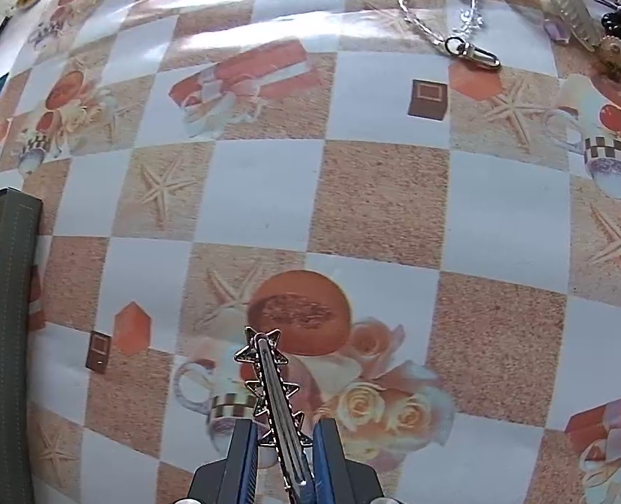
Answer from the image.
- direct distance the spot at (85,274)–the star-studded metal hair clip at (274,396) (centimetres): 18.5
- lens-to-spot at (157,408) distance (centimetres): 20.5
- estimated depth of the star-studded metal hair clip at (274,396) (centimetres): 12.3
